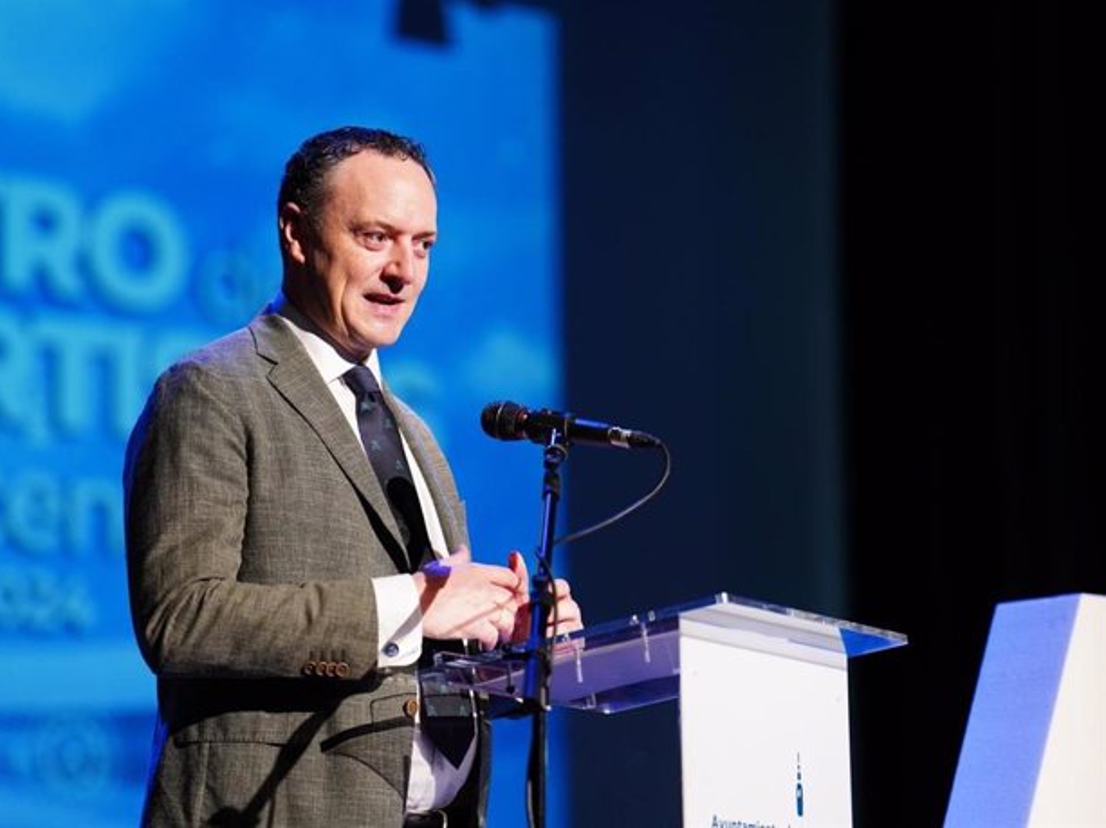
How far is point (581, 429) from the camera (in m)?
5.113
